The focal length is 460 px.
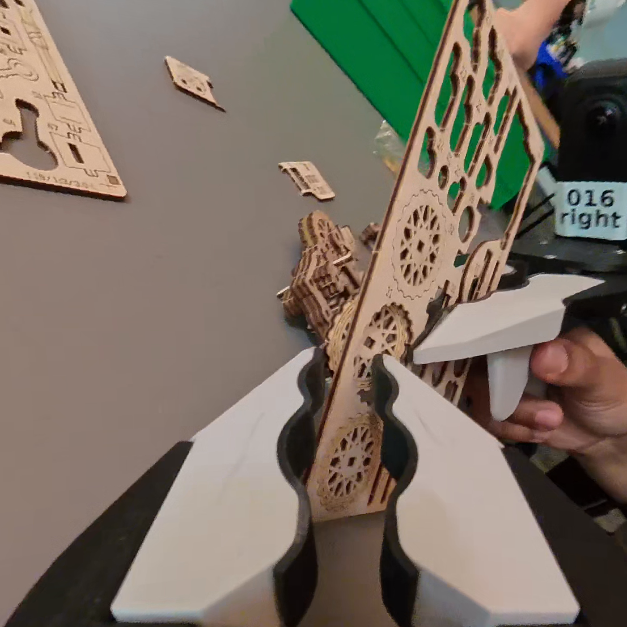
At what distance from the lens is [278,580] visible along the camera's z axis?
0.063m

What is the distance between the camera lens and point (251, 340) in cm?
20.3

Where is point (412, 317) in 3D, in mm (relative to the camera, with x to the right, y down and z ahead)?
(35, 4, 155)

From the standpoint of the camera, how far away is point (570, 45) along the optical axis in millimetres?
2191

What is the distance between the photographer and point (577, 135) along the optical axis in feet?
0.768

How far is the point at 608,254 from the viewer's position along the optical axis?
0.226 meters

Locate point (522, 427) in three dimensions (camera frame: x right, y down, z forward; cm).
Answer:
(11.9, 6.6, 23.8)

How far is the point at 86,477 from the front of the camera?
0.128 meters

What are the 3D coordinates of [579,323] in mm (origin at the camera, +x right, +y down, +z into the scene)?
(112, 6, 183)

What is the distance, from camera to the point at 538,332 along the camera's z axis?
0.553 feet

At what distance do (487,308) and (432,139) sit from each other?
0.060 meters

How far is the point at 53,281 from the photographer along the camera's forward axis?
16.1cm

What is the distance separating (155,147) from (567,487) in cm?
39.1

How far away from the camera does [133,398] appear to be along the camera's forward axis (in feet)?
0.500
